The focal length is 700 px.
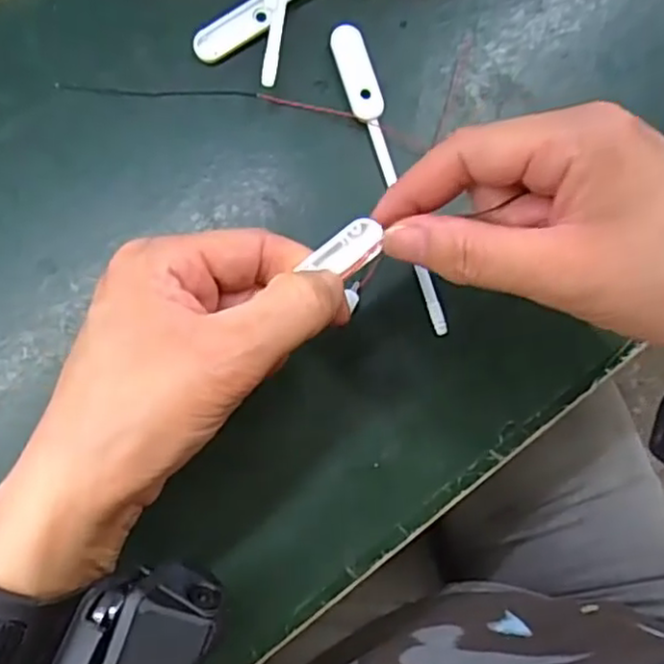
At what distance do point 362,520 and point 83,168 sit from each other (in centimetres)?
19.8

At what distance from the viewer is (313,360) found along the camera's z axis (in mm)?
304

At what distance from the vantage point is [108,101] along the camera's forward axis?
1.036 feet

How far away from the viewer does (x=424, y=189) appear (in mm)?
242

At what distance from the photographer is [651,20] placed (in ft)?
1.108

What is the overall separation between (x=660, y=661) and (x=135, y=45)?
34.6cm

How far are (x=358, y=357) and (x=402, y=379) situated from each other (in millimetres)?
22

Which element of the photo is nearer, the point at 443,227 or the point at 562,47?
the point at 443,227

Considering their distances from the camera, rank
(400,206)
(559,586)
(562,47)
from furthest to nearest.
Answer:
(559,586) > (562,47) > (400,206)

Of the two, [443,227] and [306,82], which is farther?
[306,82]

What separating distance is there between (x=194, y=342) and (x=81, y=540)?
69mm

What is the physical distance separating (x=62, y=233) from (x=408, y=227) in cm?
16.1

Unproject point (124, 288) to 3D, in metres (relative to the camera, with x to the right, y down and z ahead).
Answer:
(-0.068, -0.014, 0.228)

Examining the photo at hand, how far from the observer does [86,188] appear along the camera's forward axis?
311 millimetres

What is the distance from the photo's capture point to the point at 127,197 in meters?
0.312

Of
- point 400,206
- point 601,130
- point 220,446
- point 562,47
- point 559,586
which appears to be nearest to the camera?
point 601,130

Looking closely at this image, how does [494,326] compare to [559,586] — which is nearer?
[494,326]

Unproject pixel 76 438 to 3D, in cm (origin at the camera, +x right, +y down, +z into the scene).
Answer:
(-7.5, 3.1, 20.6)

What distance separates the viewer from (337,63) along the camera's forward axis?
31.8 centimetres

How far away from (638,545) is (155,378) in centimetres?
38.0

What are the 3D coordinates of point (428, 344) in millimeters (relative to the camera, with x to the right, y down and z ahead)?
(43, 6, 311)

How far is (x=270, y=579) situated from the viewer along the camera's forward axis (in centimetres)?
29.4

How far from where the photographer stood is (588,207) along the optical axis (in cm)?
21.7
